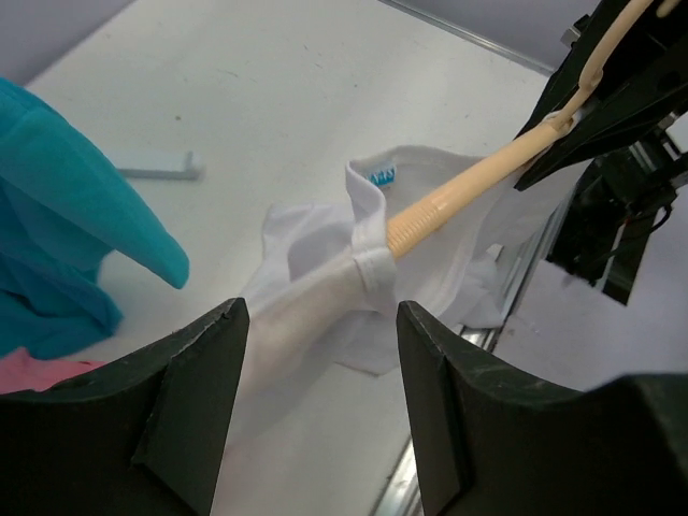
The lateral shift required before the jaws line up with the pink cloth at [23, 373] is 12.8in left.
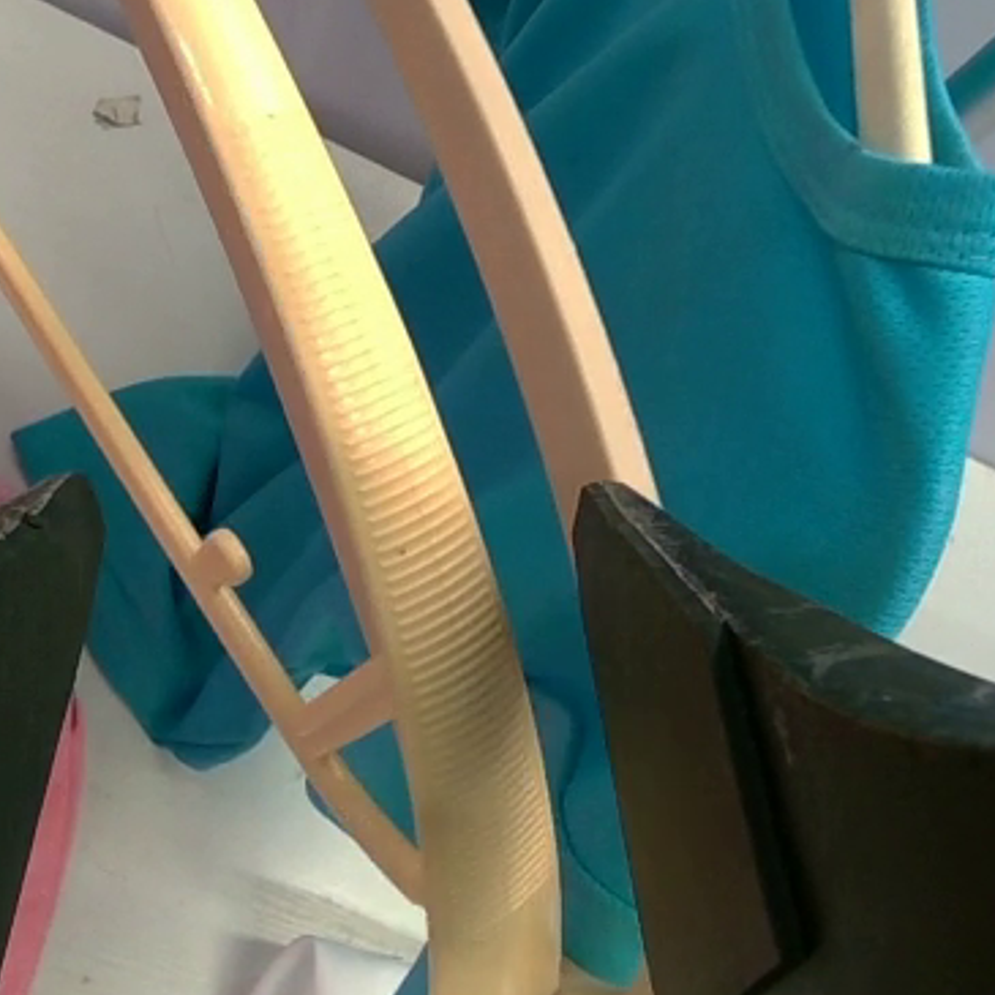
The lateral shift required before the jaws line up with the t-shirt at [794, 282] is 3.0in right.
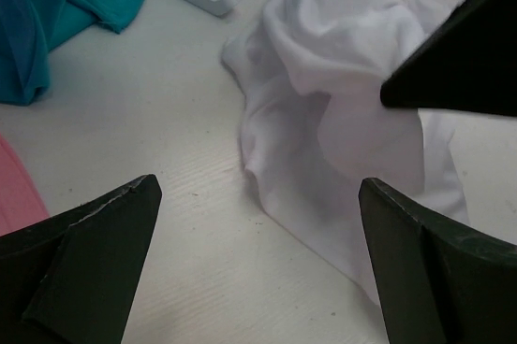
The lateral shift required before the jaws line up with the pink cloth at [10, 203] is 7.2in left.
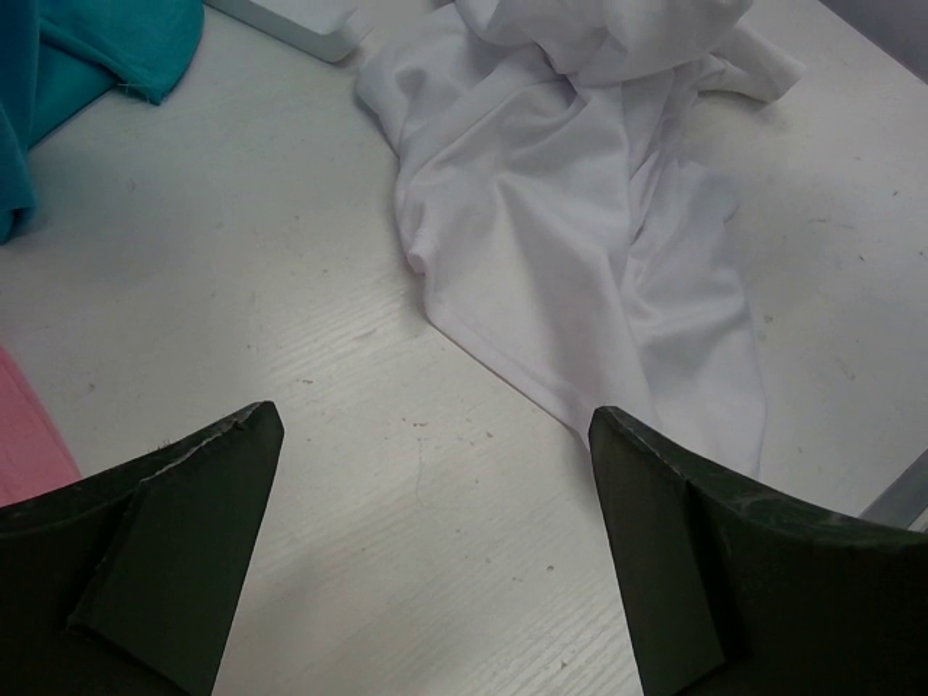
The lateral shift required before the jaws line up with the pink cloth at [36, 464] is 6.6in left.
